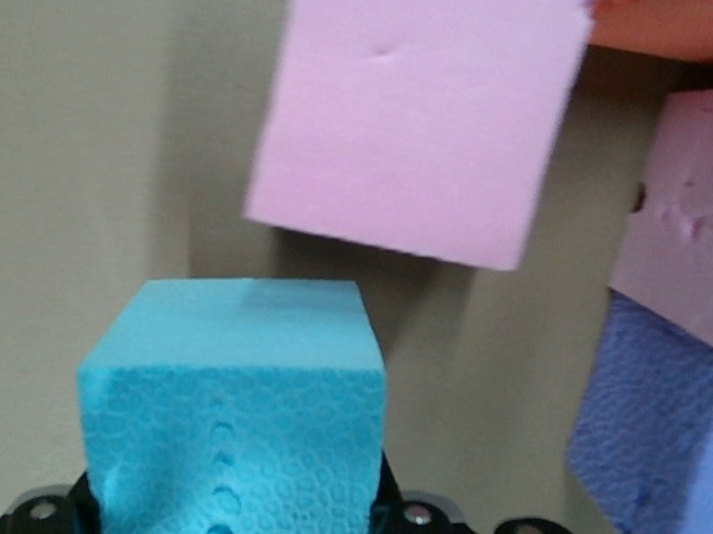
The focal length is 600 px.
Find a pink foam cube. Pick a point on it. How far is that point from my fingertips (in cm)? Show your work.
Where the fingertips would meet: at (245, 476), depth ≈ 16.4 cm
Pink foam cube: at (419, 89), depth ≈ 12.1 cm
Ahead = object depth − fingertip depth = 12.1 − 16.4 = -4.3 cm
Right of the fingertips ≈ 3.8 cm
Down from the fingertips ≈ -9.5 cm
Distance = √(ahead² + right² + down²) = √((-4.3)² + 3.8² + (-9.5)²) = 11.1 cm
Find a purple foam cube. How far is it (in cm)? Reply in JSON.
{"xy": [709, 220], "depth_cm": 14.9}
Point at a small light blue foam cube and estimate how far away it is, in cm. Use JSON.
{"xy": [228, 452], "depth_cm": 11.6}
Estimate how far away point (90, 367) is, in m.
0.113
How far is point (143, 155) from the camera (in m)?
0.186
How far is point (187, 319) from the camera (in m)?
0.138
